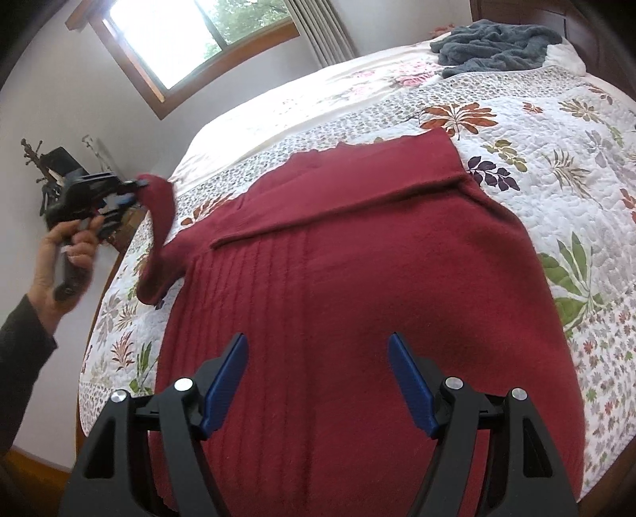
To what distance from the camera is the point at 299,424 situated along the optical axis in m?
0.183

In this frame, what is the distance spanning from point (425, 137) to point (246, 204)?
1.113 feet

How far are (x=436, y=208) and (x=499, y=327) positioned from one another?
14.8 centimetres

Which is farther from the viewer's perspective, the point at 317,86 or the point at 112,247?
the point at 112,247

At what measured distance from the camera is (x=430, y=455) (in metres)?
0.127

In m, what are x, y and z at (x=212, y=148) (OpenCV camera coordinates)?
(-0.455, -0.535, 0.899)

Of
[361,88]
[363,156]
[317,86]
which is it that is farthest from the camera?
[317,86]

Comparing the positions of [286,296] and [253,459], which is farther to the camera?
[286,296]

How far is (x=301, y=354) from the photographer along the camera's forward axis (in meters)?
0.223

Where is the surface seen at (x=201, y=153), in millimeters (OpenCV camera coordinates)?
(-527, -536, 932)

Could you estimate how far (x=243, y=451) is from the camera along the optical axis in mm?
181

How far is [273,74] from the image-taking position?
4.632 feet

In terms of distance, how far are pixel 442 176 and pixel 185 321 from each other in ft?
1.314

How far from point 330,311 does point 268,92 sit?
4.532 feet

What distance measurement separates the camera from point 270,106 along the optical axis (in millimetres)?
938

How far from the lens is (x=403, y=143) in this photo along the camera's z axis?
0.356m

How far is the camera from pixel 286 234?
12.97 inches

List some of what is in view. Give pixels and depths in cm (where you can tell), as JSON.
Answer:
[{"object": "white floral quilt", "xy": [557, 131]}, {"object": "sleeve", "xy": [158, 222], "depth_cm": 33.3}, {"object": "grey-blue crumpled garment", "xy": [496, 43]}, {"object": "dark red knit sweater", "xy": [357, 286], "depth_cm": 23.9}]
